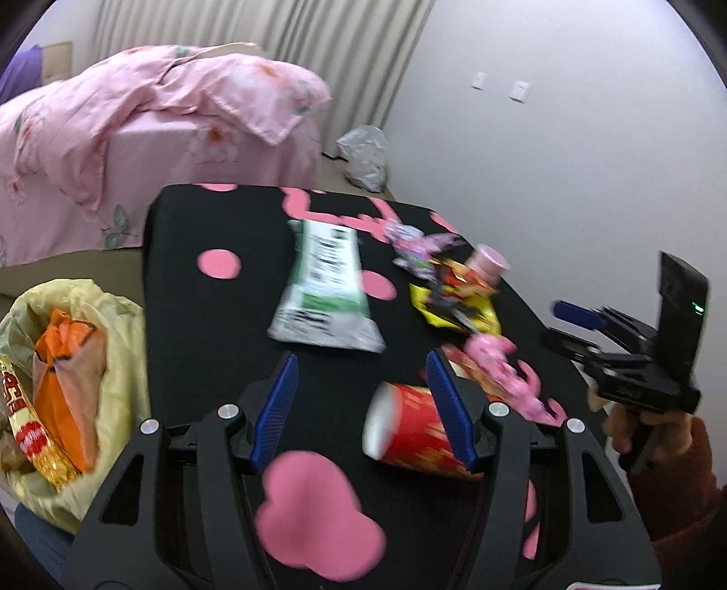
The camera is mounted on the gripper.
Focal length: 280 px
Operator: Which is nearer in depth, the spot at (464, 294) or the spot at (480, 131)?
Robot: In this photo, of the spot at (464, 294) and the spot at (480, 131), the one closer to the camera is the spot at (464, 294).
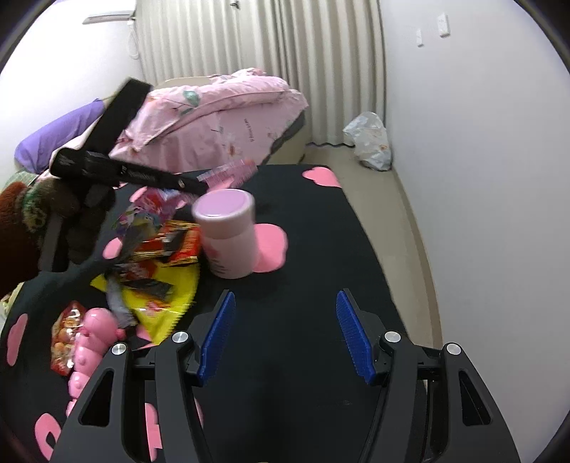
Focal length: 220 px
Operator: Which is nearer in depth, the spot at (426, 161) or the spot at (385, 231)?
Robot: In this photo, of the spot at (426, 161) and the spot at (385, 231), the one closer to the camera is the spot at (426, 161).
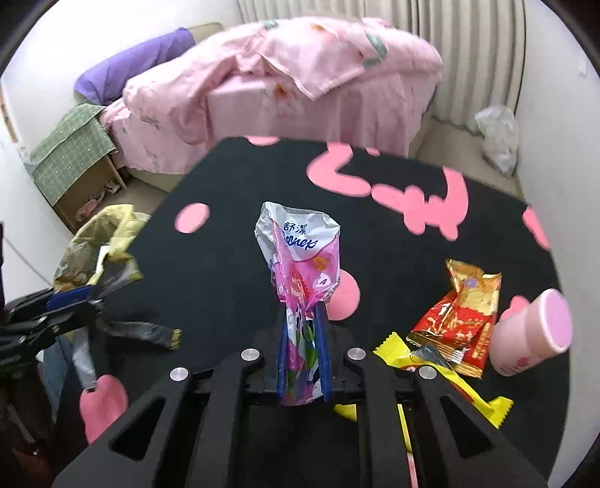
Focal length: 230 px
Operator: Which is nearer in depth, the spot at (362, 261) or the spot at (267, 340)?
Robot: In this photo, of the spot at (362, 261) and the spot at (267, 340), the one closer to the camera is the spot at (267, 340).
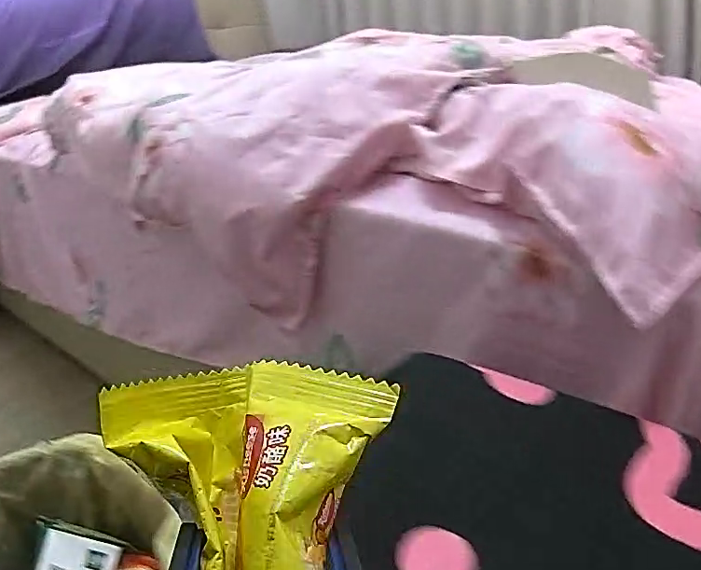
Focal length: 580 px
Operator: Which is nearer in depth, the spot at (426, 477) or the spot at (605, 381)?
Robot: In this photo, of the spot at (426, 477) and the spot at (605, 381), the one closer to the camera is the spot at (426, 477).
